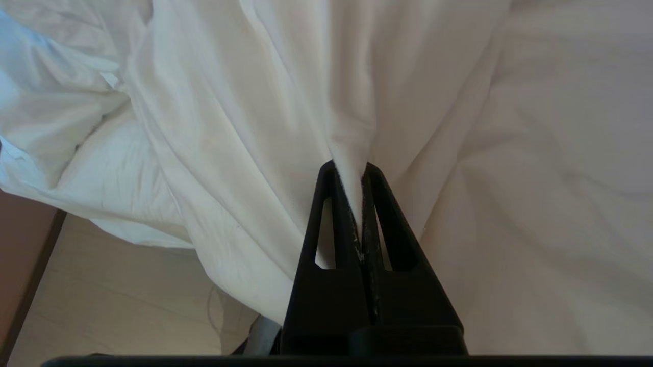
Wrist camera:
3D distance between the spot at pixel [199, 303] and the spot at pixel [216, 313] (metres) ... 0.089
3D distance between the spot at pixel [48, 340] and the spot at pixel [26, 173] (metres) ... 1.162
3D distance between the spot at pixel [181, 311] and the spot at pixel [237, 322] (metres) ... 0.265
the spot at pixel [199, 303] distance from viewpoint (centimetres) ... 118.9
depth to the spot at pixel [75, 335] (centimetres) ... 144.1
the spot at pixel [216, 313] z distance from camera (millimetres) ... 1147
